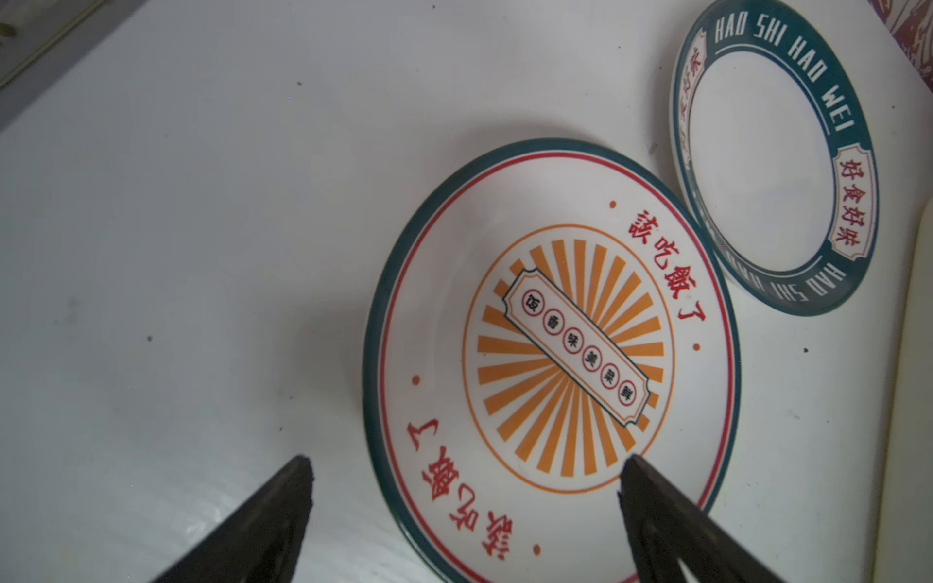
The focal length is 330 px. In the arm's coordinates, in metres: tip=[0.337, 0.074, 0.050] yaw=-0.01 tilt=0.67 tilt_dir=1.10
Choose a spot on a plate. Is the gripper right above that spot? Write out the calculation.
Plate: at (552, 349)
Spot straight below the gripper: (434, 440)
Error right in the image ~ 0.054 m
Error up in the image ~ 0.030 m
Image right, in the arm's axes = (cos(yaw), sin(yaw)) = (cos(-0.01), sin(-0.01)) = (1.000, -0.010)
Image up, in the arm's axes = (-sin(yaw), cos(yaw)) = (0.010, 1.000)
Move = error right * image right + error up * image up = 0.054 * (1.000, -0.010) + 0.030 * (0.010, 1.000) = (0.054, 0.029) m
New position = tip + move = (0.337, 0.074) + (0.054, 0.029) = (0.391, 0.103) m
Length of the move = sqrt(0.054**2 + 0.029**2) = 0.061 m
Lined up (within 0.02 m)? 0.061 >= 0.02, so no
